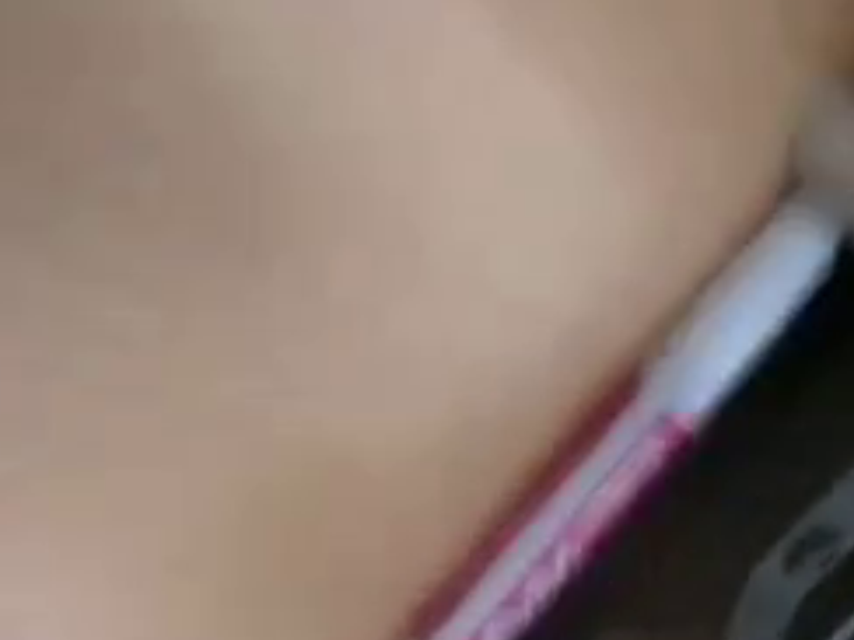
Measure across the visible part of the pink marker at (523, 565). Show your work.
Physical size ≈ 1.3 cm
Opposite edges: (493, 539), (559, 596)
Size in the image = √((559 - 493)² + (596 - 539)²) = 87 px
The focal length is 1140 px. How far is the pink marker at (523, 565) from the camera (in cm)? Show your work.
Depth = focal length × physical size / size in the image = 1140 × 1.3 / 87 = 17.0 cm
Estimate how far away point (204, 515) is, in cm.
12.5
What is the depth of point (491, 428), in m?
0.141
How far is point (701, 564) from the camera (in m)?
0.161
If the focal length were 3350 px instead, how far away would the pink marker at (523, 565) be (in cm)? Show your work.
Depth = focal length × physical size / size in the image = 3350 × 1.3 / 87 = 50.1 cm
